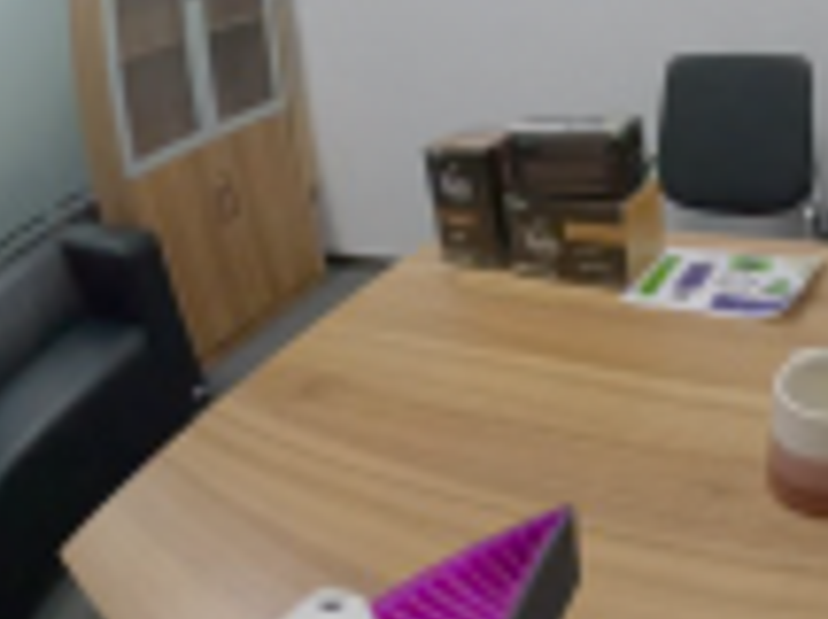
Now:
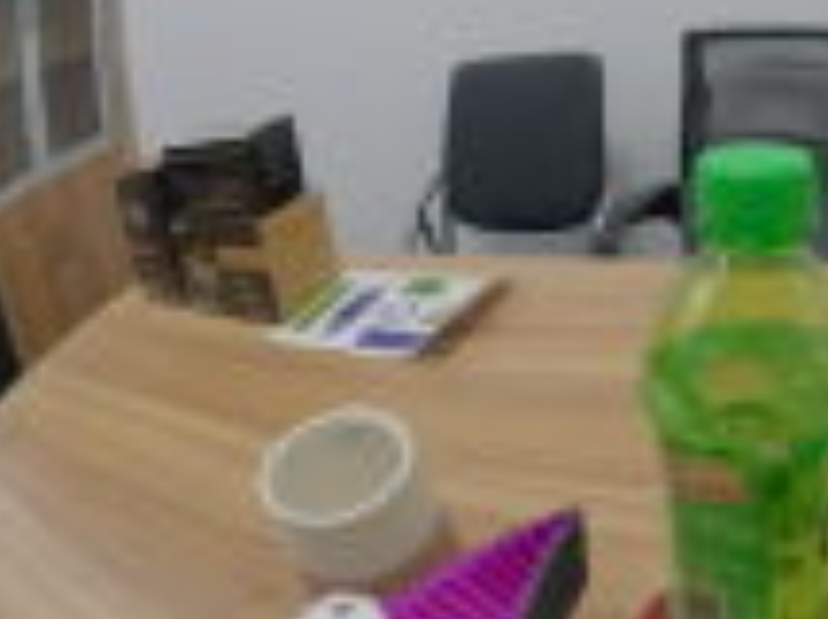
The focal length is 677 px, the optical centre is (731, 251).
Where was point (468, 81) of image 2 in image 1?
[683, 73]
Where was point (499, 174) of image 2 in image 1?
[713, 160]
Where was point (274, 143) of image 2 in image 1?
[632, 137]
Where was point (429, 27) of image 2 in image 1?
[639, 20]
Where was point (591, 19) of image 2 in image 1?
[796, 24]
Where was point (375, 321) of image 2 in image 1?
[720, 289]
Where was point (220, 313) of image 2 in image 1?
[549, 277]
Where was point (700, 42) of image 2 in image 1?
out of view
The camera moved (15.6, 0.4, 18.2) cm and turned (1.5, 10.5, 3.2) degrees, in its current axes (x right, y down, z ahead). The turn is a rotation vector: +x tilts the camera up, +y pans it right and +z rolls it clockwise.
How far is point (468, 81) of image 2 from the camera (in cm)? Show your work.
In image 1: (683, 73)
Lens distortion: too large to triangulate
Depth by eye ~ 138.2 cm
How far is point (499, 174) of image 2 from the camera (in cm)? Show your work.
In image 1: (713, 160)
Lens distortion: too large to triangulate
Depth by eye ~ 138.8 cm
